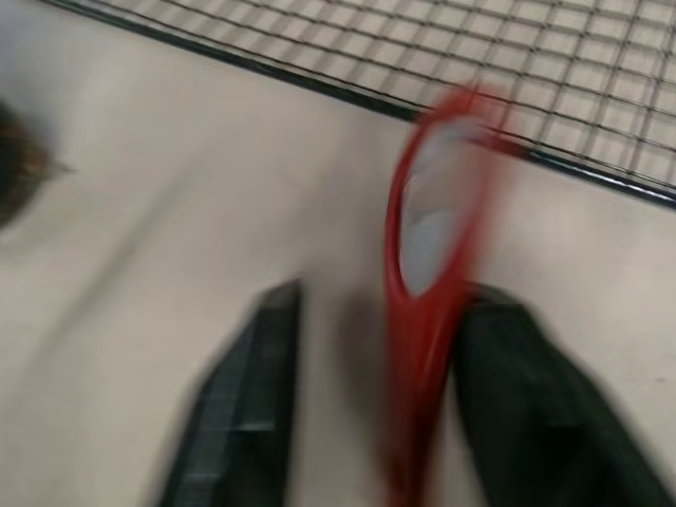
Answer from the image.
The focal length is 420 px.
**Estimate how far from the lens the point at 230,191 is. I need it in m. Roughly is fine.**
0.13 metres.

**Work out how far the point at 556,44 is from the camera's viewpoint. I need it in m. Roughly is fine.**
0.15 metres.

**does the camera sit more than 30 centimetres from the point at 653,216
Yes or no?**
No.

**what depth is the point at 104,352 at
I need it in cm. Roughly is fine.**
11 centimetres.

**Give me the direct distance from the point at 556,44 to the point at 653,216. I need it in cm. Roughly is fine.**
7 centimetres.

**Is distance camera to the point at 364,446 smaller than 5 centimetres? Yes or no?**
No.

